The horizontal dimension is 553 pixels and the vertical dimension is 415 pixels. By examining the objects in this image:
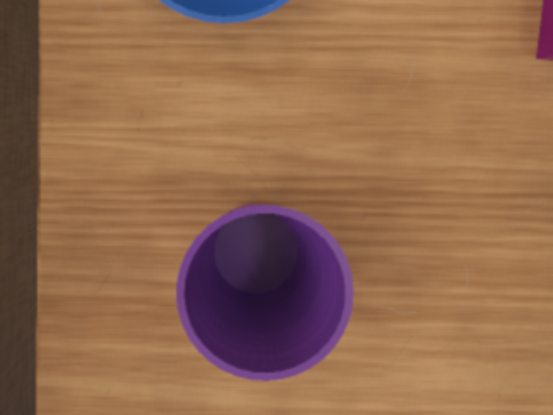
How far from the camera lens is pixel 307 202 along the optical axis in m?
0.333

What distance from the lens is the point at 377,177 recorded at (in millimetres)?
334

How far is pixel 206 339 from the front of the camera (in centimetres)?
26.2

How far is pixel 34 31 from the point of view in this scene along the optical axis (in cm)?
63.0

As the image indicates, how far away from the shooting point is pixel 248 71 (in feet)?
1.057

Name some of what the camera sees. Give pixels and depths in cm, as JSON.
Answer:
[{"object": "cup", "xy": [265, 292], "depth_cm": 33.3}]

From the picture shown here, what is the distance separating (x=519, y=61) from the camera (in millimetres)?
332
